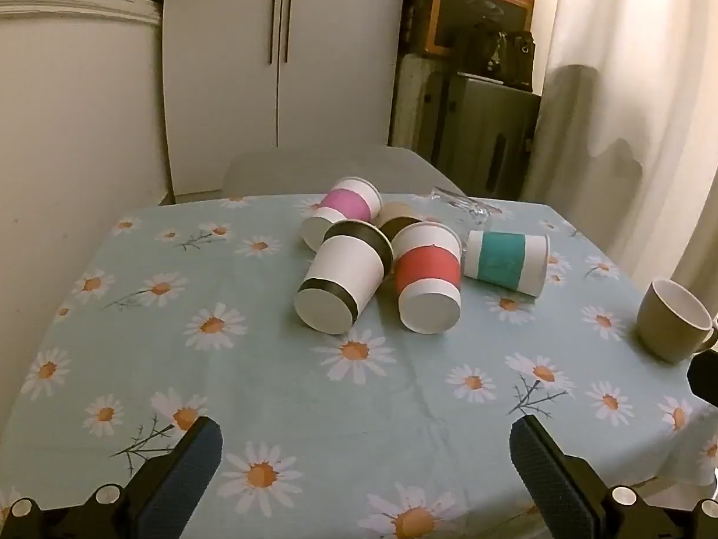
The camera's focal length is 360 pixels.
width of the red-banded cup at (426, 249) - 0.059m
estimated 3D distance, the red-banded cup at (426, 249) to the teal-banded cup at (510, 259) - 0.105m
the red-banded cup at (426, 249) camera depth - 0.325m
